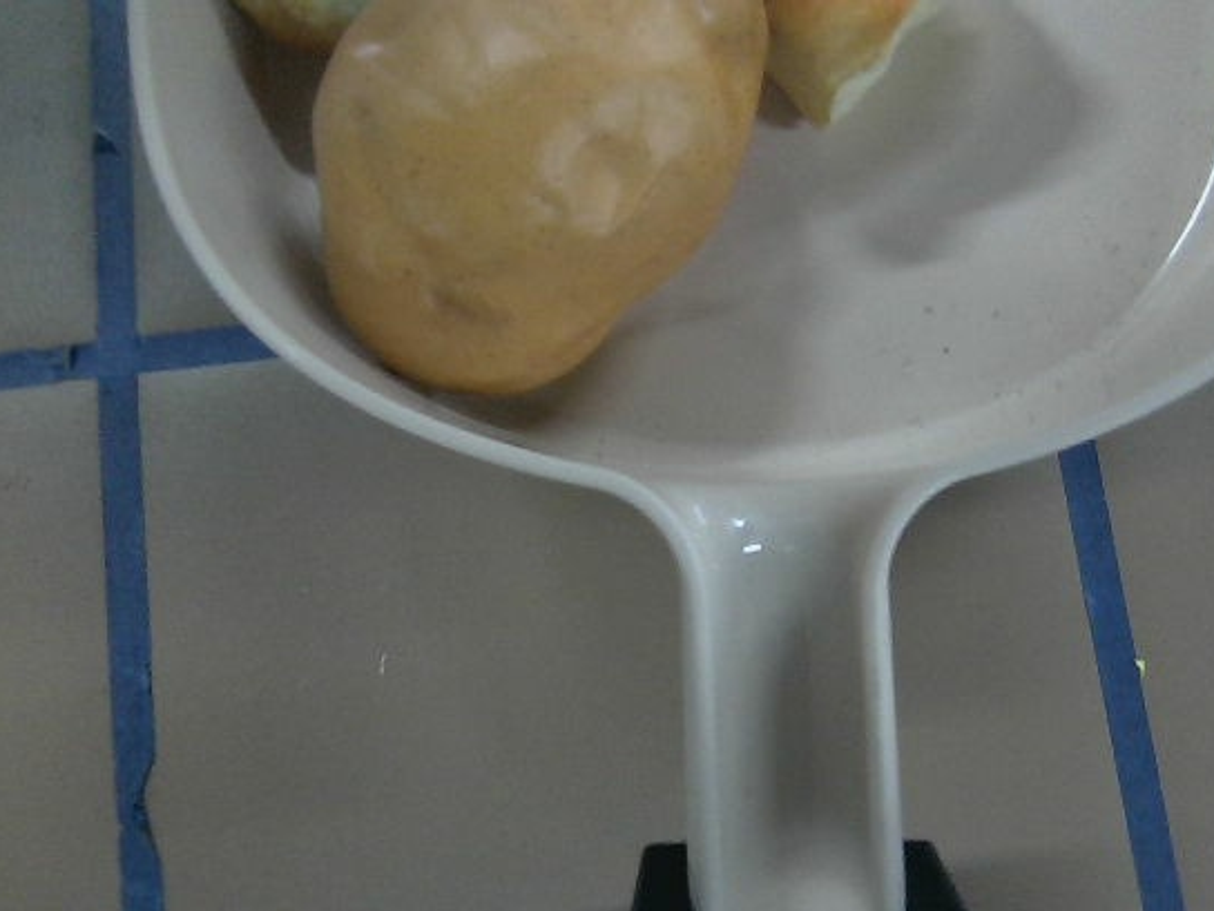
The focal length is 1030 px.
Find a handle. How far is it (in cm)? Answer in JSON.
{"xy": [791, 753], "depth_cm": 14.7}
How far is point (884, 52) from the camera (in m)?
0.213
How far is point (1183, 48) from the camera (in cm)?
20.9
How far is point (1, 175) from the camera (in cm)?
27.5
